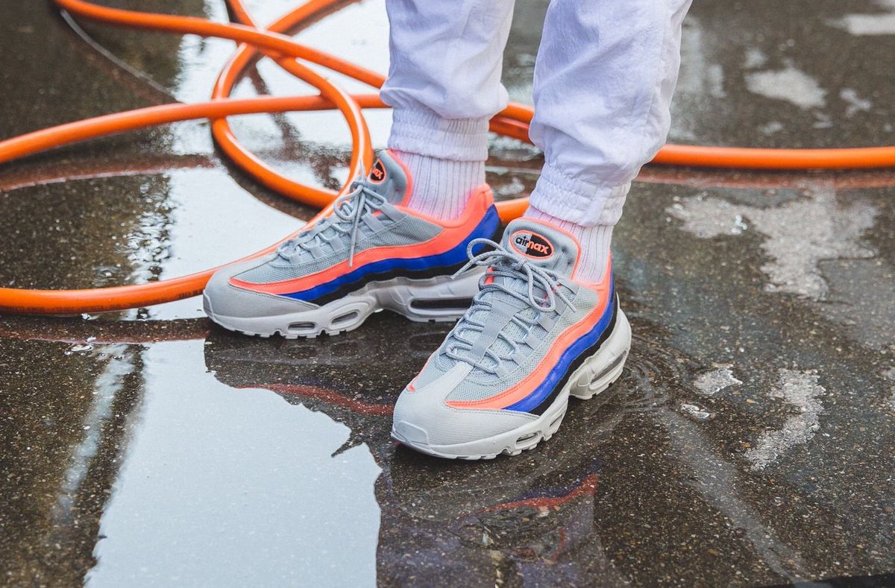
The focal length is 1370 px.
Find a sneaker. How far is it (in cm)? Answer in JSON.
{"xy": [356, 264], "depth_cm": 129.3}
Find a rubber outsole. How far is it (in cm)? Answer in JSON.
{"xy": [363, 308], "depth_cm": 132.1}
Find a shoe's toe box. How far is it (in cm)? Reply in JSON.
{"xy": [452, 421], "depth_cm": 110.8}
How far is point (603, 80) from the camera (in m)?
1.10
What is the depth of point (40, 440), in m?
1.14
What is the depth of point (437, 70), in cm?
122.7
